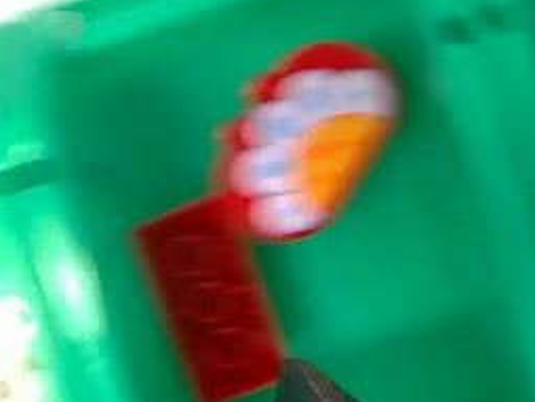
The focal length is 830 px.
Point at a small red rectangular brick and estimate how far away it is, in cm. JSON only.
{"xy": [211, 302], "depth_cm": 26.8}
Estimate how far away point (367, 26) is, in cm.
26.9
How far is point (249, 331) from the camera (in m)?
0.266
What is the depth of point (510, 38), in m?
0.196
